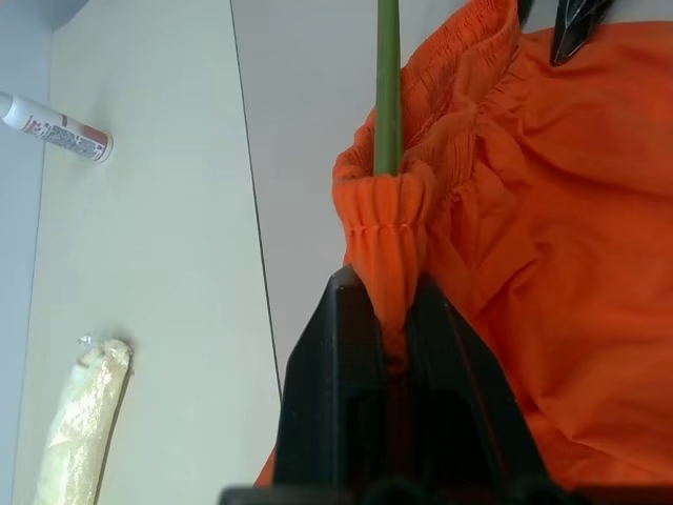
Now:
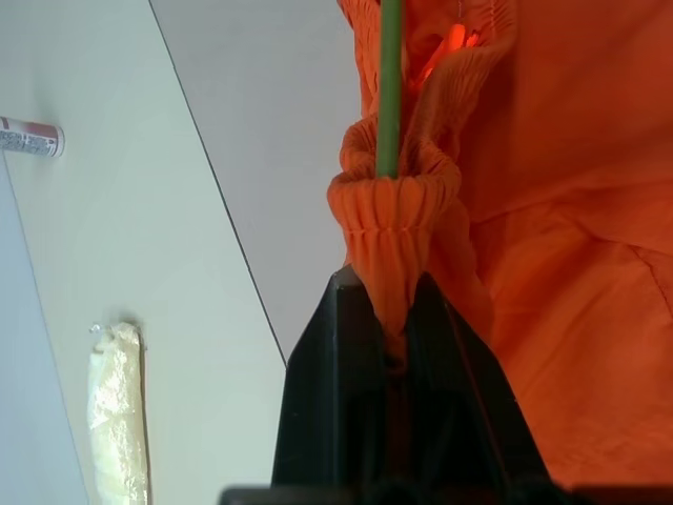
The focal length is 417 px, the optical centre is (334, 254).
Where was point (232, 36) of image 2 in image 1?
[310, 97]
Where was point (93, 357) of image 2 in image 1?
[75, 369]
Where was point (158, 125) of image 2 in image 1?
[212, 158]
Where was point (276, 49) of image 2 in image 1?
[350, 119]
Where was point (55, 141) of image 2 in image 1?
[103, 147]
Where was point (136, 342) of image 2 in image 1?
[125, 364]
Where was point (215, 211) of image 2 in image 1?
[248, 253]
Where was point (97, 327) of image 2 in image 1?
[88, 339]
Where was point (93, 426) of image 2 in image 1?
[51, 445]
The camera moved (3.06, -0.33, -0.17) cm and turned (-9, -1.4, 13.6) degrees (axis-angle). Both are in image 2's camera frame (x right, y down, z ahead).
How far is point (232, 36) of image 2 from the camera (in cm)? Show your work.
Same point in image 1: (310, 97)
Lens distortion: small
With the camera's turn undone = (310, 97) rotated by (9, 1.4, -13.6) degrees = (272, 28)
Shift in x = 272 - 232 = 40 px
Pixels from centre = 272 - 334 = -62 px
Depth = (focal length * move right - pixels from centre * move ahead) / shift = (417 * 3.06 - (-62) * (-0.17)) / 40 = (1276.02 - 10.54) / 40 = 1265.48 / 40 = 31.6 cm
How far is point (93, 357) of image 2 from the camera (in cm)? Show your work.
Same point in image 1: (75, 369)
Lens distortion: small
With the camera's turn undone = (75, 369) rotated by (9, 1.4, -13.6) degrees = (124, 353)
Shift in x = 124 - 93 = 31 px
Pixels from centre = 124 - 334 = -210 px
Depth = (focal length * move right - pixels from centre * move ahead) / shift = (417 * 3.06 - (-210) * (-0.17)) / 31 = (1276.02 - 35.7) / 31 = 1240.32 / 31 = 40.0 cm
